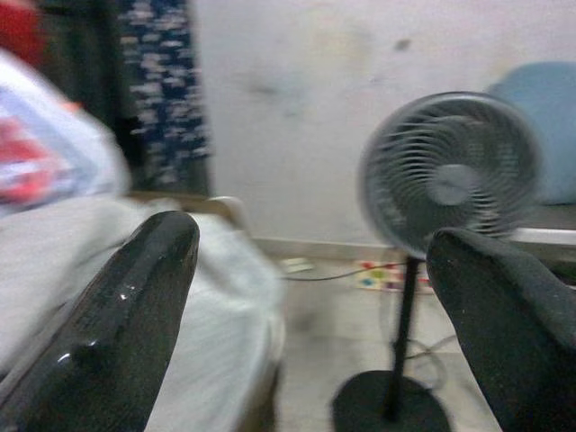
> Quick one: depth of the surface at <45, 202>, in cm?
29.7 cm
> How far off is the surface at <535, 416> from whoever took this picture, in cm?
6.3 cm
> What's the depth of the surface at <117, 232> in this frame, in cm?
26.3 cm
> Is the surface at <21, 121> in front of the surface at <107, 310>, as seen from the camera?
no
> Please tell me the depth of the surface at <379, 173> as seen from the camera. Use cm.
55.5 cm
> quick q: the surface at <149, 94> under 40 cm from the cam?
no
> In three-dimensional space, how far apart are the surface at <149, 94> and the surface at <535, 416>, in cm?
99.6 cm
